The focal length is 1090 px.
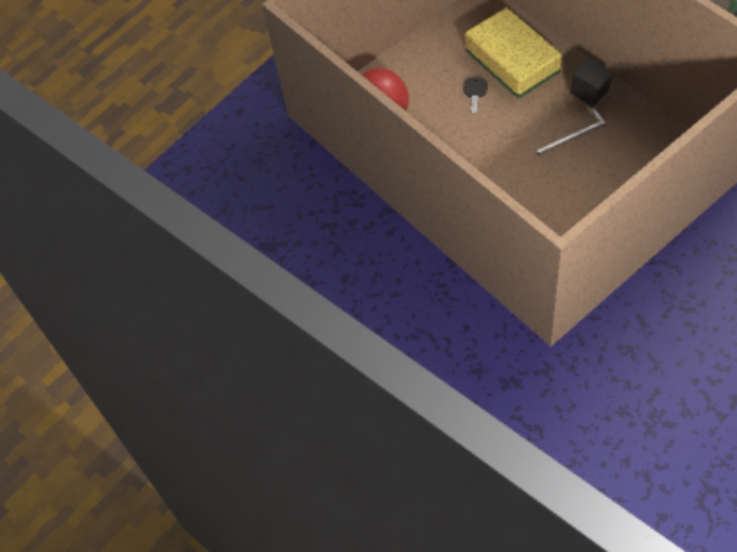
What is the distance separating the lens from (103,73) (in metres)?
2.345

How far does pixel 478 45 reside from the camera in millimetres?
1197

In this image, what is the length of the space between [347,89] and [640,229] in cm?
30.3

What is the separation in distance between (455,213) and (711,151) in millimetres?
240

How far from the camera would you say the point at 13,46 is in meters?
2.411

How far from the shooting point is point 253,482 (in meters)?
0.973

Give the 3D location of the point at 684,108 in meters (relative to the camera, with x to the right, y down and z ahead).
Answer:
(0.331, -0.175, 1.133)

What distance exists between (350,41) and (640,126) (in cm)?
32.5

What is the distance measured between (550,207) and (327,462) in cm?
49.0

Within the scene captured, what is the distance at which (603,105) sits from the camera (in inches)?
46.20

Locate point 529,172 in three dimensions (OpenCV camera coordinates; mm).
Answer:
(168, -108, 1136)

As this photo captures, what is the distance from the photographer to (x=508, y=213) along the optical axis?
0.923 m

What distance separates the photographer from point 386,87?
1135 millimetres

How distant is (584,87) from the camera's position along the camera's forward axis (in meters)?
1.152
